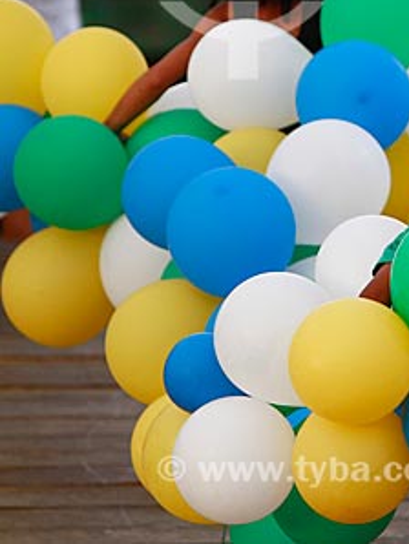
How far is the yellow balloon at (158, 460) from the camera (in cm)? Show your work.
Opposite edges: (162, 396), (192, 523)
Real size ≈ 23.2 cm
Apparent size = sqrt((192 - 162)^2 + (523 - 396)^2) = 130 px
Focal length ≈ 3120 px
Distance from the camera = focal length * real size / apparent size = 3120 * 23.2 / 130 = 556.8 cm
